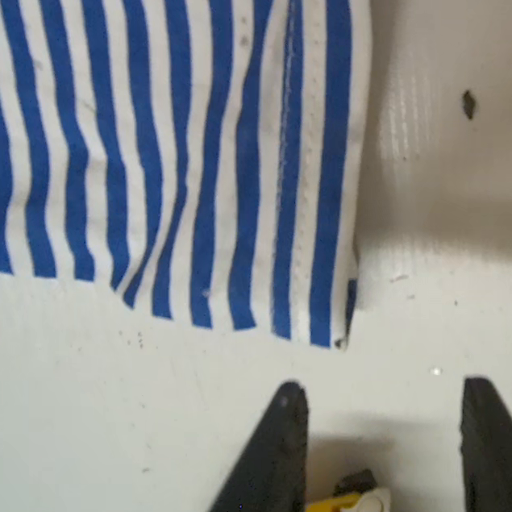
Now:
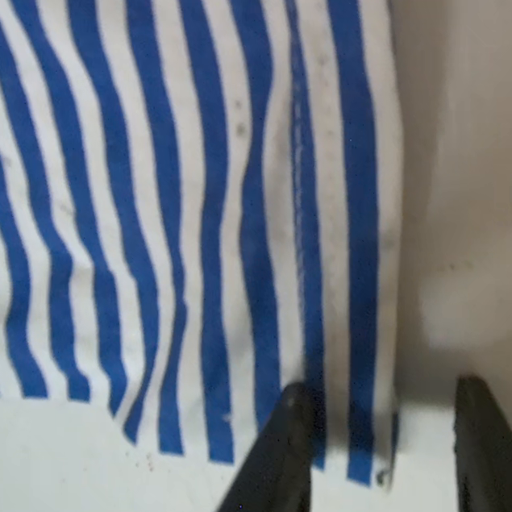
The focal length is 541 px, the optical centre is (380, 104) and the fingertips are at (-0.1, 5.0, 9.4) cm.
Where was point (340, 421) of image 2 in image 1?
[303, 294]
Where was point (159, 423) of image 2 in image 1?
[153, 292]
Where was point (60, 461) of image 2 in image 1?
[58, 339]
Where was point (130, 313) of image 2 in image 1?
[137, 199]
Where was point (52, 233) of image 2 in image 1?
[73, 128]
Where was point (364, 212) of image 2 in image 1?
[337, 110]
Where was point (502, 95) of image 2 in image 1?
[447, 19]
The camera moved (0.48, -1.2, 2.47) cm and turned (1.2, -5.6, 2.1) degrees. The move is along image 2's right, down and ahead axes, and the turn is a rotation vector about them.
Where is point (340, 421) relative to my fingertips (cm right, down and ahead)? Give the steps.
Match in image 1: (303, 294)
Lens distortion: small
Corrected for the turn = (303, 294) rotated by (-1.2, 5.6, -2.1) degrees = (363, 307)
Disparity in y = 307 - 421 = -114 px
Pixels from centre = 307 - 104 = 203 px
Depth = (focal length * move down - pixels from centre * move ahead) / disparity = (541 * (-1.2) - 203 * 2.47) / (-114) = (-649.2 - 501.41) / (-114) = -1150.61 / (-114) = 10.1 cm
Right of the camera: about -0.8 cm
Down from the camera: about 5.6 cm
From the fingertips = (right, down, depth) - fingertips = (-0.8, 5.6, 10.1) - (-0.1, 5.0, 9.4) = (-0.7, 0.6, 0.7) cm
Between the fingers? yes
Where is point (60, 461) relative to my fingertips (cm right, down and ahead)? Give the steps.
Match in image 1: (58, 339)
Lens distortion: small
Corrected for the turn = (58, 339) rotated by (-1.2, 5.6, -2.1) degrees = (132, 351)
Disparity in y = 351 - 461 = -110 px
Pixels from centre = 351 - 104 = 247 px
Depth = (focal length * move down - pixels from centre * move ahead) / disparity = (541 * (-1.2) - 247 * 2.47) / (-110) = (-649.2 - 610.09) / (-110) = -1259.29 / (-110) = 11.4 cm
Right of the camera: about -6.8 cm
Down from the camera: about 7.0 cm
From the fingertips = (right, down, depth) - fingertips = (-6.8, 7.0, 11.4) - (-0.1, 5.0, 9.4) = (-6.7, 2.0, 2.0) cm
Between the fingers? no
